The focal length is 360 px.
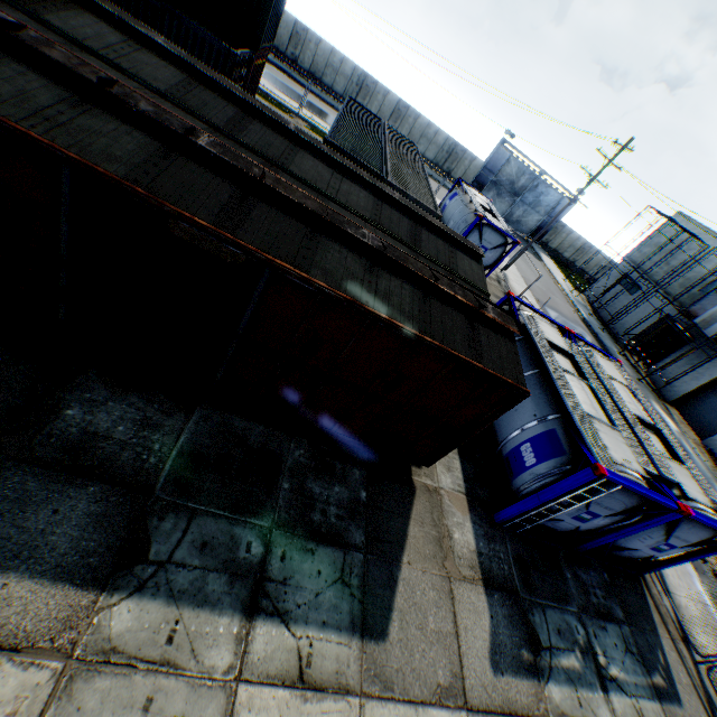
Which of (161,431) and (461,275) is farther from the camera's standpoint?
(461,275)

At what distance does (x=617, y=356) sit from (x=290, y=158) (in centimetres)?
2991

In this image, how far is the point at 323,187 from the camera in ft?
25.7

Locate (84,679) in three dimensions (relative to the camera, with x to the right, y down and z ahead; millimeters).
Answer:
(-3104, 3637, 4062)

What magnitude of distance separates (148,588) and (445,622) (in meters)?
5.19

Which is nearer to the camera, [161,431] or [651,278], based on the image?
[161,431]

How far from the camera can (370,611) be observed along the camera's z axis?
20.2 ft

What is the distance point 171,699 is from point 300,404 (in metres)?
4.44

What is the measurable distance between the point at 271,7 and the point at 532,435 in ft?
62.7

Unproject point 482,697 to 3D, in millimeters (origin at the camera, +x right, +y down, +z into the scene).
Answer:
(2143, 5868, 6207)

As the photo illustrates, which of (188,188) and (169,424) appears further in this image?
(169,424)

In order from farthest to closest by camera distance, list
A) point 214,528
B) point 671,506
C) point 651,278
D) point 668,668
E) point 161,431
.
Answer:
point 651,278, point 668,668, point 671,506, point 161,431, point 214,528

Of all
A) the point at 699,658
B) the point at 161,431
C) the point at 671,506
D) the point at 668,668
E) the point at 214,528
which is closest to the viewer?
the point at 214,528

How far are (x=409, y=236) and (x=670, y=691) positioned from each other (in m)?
12.5

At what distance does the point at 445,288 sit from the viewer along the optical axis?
6.81m

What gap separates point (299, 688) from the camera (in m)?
5.00

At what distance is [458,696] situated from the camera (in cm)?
602

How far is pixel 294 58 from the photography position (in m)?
33.2

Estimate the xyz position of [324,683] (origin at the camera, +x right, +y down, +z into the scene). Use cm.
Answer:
(-49, 470, 518)

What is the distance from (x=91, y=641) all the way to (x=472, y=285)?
30.6 ft

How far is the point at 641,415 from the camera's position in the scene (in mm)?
11250

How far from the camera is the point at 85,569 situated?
4.64 metres

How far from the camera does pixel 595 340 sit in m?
28.5
